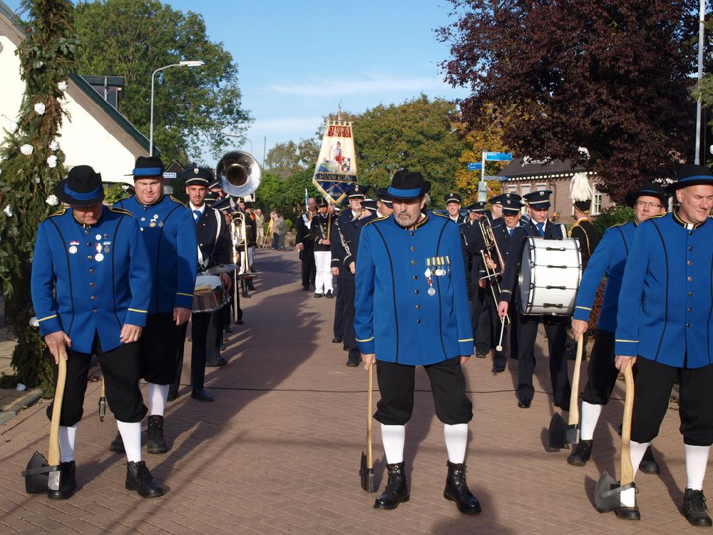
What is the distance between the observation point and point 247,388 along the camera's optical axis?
31.7 ft

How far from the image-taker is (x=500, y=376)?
10.7 meters

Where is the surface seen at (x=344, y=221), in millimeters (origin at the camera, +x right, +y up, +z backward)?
(-171, 631, -12734)

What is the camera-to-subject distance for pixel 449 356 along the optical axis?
18.9ft

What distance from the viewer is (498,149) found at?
52.9 m

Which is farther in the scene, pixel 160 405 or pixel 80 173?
pixel 160 405

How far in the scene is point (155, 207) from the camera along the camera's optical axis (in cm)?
730

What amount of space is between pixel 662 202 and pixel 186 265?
3.69m

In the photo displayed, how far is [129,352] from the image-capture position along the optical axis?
6023 mm

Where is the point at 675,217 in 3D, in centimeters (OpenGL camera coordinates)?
(194, 31, -563)

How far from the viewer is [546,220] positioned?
9094 millimetres

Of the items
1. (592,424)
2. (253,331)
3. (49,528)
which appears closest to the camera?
(49,528)

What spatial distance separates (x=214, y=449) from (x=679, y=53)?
16.2m

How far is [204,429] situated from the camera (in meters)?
7.80

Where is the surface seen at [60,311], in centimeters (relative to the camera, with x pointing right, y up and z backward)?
(-190, -28, -596)

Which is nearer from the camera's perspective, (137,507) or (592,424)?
(137,507)

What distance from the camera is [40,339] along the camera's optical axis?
29.0ft

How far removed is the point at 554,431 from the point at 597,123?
1472 cm

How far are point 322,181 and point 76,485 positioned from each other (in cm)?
2414

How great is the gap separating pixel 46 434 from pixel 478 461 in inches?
135

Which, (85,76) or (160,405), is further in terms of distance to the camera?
(85,76)

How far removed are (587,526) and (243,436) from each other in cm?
308

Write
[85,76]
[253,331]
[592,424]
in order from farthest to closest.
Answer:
[85,76] > [253,331] > [592,424]
